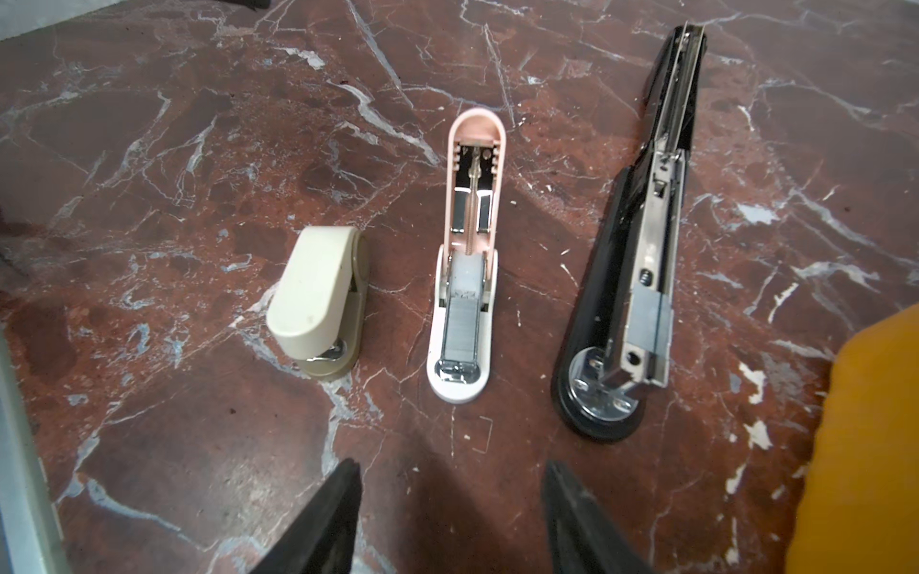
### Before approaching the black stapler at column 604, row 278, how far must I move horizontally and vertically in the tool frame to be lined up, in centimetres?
right: 7.9, then up: 2.0

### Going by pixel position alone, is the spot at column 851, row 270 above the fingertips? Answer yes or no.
yes

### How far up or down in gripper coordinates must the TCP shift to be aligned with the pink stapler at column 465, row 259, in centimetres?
up: 3.2

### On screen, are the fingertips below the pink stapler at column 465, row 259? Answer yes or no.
yes

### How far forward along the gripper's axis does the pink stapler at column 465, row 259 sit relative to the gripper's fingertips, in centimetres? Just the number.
7.8

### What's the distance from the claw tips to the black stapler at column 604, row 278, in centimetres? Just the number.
11.6

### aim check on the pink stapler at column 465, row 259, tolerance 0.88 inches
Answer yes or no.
no

